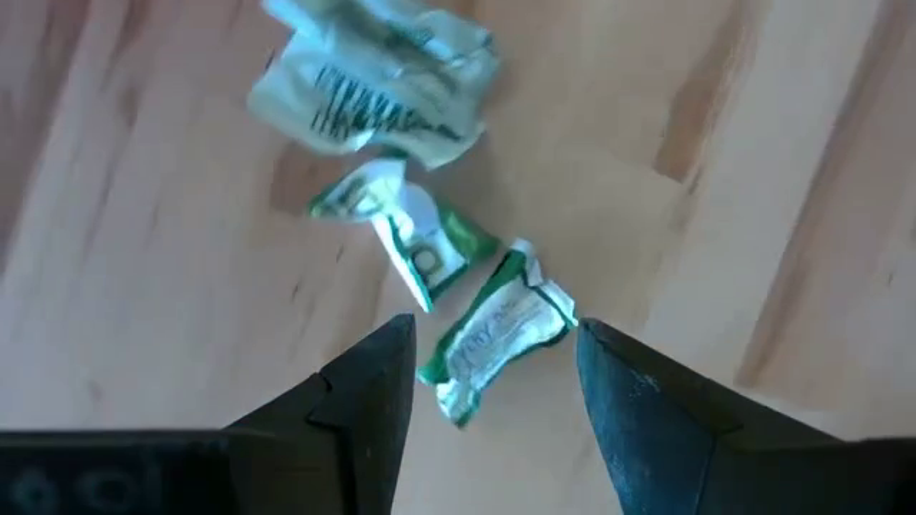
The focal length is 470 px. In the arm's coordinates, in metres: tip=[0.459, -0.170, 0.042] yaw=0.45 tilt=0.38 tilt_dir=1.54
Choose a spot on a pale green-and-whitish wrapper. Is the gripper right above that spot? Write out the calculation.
Pale green-and-whitish wrapper: at (517, 321)
Spot straight below the gripper: (483, 328)
Error right in the image ≈ 0.010 m
Error up in the image ≈ 0.002 m
Image right, in the arm's axes = (cos(yaw), sin(yaw)) = (cos(0.45), sin(0.45)) = (0.900, 0.435)
Image up, in the arm's axes = (-sin(yaw), cos(yaw)) = (-0.435, 0.900)
Move = error right × image right + error up × image up = 0.010 × (0.900, 0.435) + 0.002 × (-0.435, 0.900) = (0.008, 0.006) m
New position = tip + move = (0.459, -0.170) + (0.008, 0.006) = (0.467, -0.164) m
Length of the move = √(0.008² + 0.006²) = 0.010 m
Lined up (within 0.02 m)? 0.010 < 0.02, so yes
